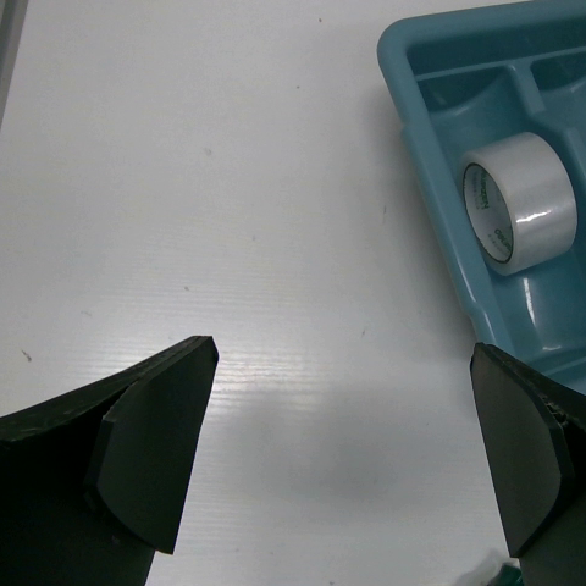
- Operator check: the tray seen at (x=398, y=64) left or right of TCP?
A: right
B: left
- A
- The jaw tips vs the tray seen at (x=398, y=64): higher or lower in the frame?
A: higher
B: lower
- B
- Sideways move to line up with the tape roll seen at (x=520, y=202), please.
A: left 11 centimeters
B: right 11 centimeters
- B
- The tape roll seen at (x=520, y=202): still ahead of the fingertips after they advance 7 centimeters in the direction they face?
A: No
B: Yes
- B
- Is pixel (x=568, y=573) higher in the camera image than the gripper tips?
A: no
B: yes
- A
